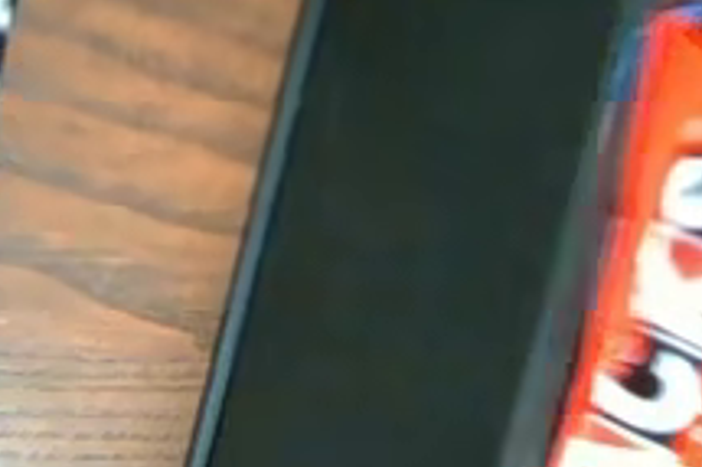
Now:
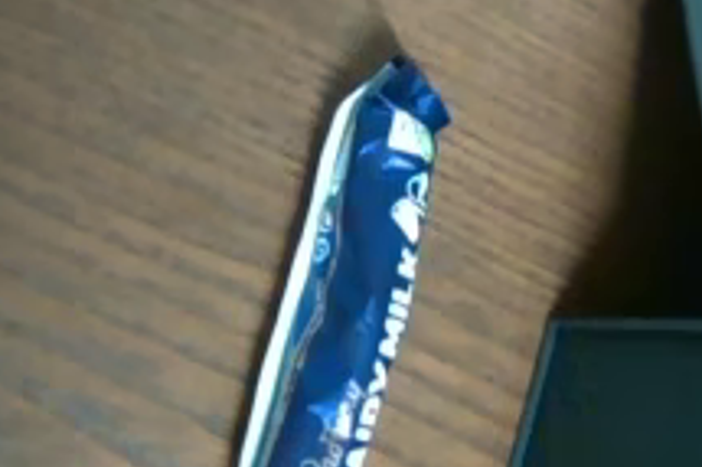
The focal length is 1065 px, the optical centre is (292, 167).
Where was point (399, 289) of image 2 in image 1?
out of view
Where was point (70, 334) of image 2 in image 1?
out of view
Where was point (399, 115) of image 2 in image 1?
out of view
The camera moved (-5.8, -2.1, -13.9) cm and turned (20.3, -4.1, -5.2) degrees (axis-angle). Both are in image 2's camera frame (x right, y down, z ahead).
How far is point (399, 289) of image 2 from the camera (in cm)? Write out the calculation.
Same point in image 1: out of view, so can't triangulate
Depth ≈ 29.3 cm
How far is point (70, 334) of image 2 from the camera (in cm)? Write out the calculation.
Same point in image 1: out of view, so can't triangulate
Depth ≈ 28.3 cm
